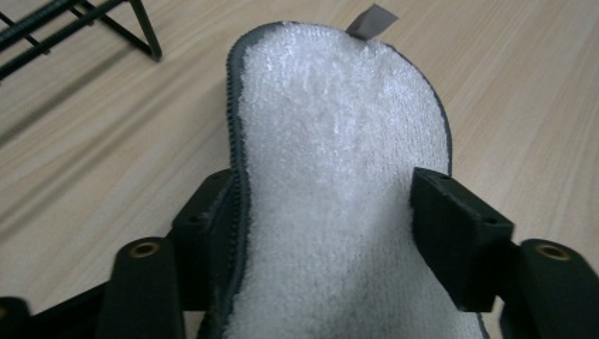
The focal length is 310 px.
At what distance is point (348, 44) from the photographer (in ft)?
0.440

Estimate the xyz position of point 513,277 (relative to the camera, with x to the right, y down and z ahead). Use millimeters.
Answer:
(45, 23, 64)

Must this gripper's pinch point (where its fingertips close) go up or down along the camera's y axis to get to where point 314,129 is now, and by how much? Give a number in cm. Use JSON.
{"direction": "up", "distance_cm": 2.2}

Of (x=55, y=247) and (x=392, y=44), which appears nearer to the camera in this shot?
(x=55, y=247)

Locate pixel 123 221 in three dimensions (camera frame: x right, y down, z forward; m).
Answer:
(-0.067, 0.020, 0.116)

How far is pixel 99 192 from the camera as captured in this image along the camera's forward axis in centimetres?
12.0

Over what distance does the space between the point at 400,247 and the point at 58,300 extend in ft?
0.382

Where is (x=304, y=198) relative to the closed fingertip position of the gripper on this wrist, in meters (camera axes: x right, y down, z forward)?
(-0.008, 0.001, -0.018)

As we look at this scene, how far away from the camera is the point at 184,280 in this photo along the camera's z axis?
2.65 inches

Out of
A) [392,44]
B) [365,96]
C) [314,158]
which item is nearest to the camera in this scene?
[314,158]

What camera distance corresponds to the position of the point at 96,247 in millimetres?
112

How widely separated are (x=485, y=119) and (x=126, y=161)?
0.538ft

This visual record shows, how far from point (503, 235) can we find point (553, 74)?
14.7 cm

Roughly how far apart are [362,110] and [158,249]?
8.5 centimetres

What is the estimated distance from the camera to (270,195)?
0.095 meters

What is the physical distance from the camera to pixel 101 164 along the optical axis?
124mm

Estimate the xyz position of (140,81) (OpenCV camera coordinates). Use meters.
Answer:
(-0.073, -0.041, 0.141)

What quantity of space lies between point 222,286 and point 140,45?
12.6 cm

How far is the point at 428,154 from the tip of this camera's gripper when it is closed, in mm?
41

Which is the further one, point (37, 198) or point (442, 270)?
point (37, 198)

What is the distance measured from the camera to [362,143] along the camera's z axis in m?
0.108

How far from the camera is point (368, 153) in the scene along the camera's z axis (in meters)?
0.107

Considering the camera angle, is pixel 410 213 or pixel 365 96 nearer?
pixel 410 213

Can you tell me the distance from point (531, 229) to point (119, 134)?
0.179 m

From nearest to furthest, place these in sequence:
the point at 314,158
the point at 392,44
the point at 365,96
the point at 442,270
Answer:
the point at 442,270 → the point at 314,158 → the point at 365,96 → the point at 392,44

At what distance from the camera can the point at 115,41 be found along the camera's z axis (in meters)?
0.148

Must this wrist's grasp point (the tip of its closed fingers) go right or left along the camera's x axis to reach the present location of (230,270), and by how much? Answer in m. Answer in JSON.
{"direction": "left", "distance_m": 0.028}
